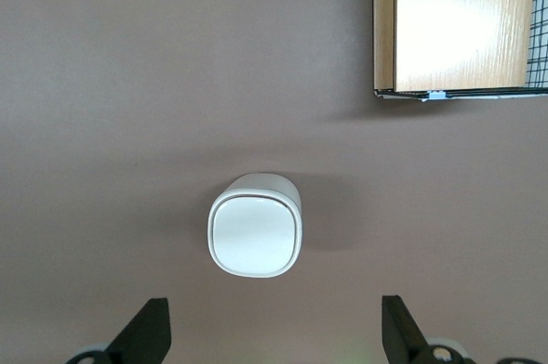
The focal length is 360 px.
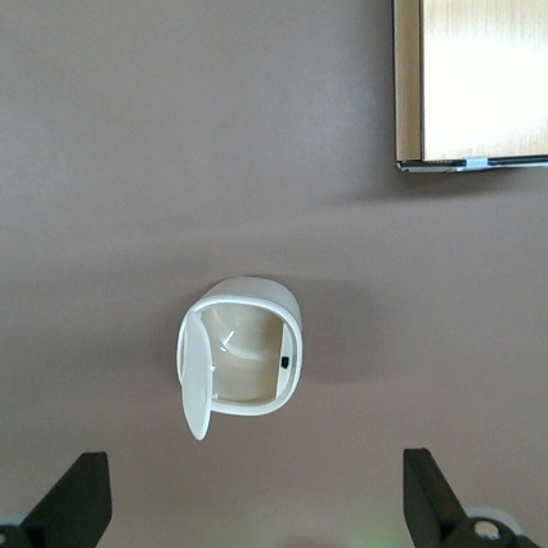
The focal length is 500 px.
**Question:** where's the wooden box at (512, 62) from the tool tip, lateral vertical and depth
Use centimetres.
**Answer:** To get to the wooden box at (512, 62): 20.8cm right, 20.7cm up and 32.2cm forward.

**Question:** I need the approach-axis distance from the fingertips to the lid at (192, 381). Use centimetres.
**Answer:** Still 37.0cm.

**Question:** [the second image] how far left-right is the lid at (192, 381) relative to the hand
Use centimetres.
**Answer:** Something like 10.1cm left.

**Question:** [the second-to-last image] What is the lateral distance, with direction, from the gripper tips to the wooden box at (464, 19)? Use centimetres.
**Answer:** About 20.4cm right, I think.

